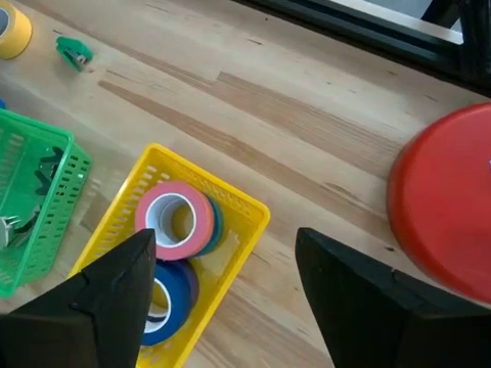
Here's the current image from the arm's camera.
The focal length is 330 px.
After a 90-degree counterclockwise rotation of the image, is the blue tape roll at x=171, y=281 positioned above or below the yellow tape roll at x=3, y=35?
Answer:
Above
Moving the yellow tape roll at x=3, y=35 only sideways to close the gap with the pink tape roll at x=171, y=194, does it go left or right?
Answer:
Right
